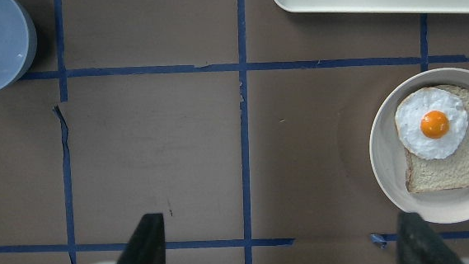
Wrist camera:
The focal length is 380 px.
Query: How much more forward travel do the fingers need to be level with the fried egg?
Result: Something like 0.317 meters.
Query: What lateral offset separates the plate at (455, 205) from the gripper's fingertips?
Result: About 0.261 meters right.
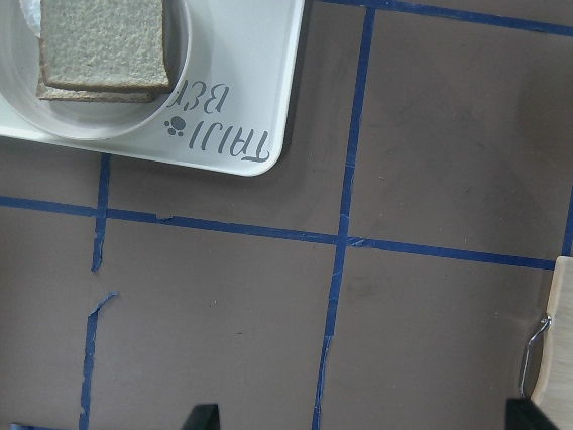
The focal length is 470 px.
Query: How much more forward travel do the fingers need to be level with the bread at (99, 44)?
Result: Something like 0.276 meters.
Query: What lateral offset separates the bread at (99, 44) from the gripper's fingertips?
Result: About 0.214 meters left.
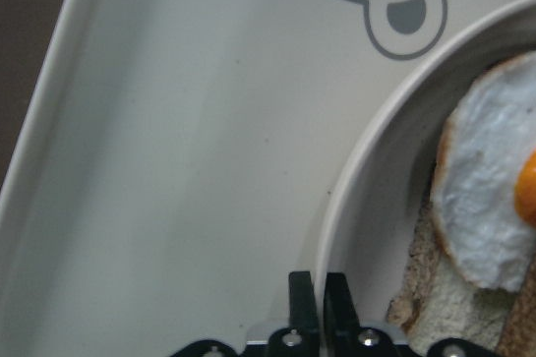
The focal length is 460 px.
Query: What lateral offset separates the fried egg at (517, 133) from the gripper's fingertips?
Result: About 0.068 meters right.
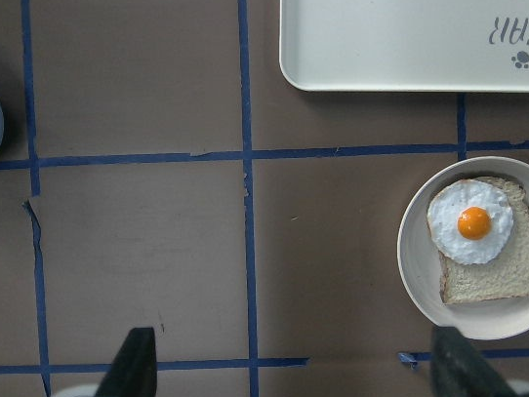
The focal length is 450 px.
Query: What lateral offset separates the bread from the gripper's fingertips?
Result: About 0.269 meters right.
